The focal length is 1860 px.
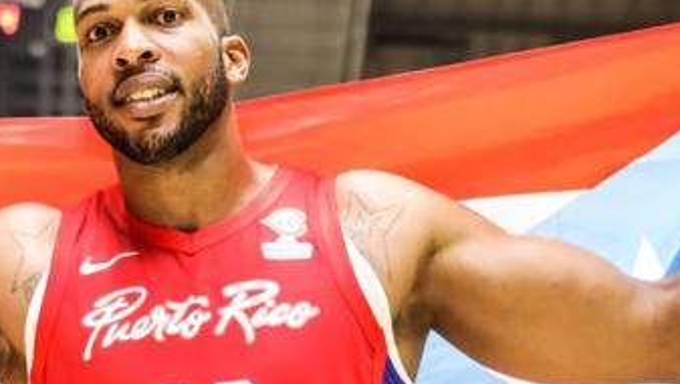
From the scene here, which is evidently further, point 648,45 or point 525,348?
point 648,45

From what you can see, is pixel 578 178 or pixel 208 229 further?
pixel 578 178

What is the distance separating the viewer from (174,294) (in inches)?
115

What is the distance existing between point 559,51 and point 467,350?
3.05ft

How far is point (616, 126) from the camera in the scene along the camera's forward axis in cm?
385

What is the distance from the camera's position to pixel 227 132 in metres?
3.05

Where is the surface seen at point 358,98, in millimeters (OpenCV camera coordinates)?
(37, -193, 3851)

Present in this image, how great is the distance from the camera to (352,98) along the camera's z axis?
3.86 metres

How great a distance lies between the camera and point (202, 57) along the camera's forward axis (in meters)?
2.94

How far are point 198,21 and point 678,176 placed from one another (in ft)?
3.94

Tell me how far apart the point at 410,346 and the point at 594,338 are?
1.04ft

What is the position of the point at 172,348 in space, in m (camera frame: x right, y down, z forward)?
(-0.26, 0.24, 2.86)

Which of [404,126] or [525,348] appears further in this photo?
[404,126]

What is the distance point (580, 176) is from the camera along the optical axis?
384 centimetres

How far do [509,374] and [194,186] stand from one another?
0.67m

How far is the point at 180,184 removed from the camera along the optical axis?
9.83 feet

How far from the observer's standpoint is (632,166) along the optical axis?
12.5ft

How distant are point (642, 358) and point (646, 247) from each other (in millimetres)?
507

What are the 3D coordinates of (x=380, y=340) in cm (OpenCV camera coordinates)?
(6, 23, 293)

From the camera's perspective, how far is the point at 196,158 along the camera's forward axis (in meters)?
2.99

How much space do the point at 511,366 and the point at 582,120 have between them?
82cm

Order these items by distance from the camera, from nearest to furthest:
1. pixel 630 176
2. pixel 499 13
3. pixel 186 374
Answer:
pixel 186 374
pixel 630 176
pixel 499 13

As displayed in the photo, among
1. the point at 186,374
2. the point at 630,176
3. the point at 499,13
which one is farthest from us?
the point at 499,13
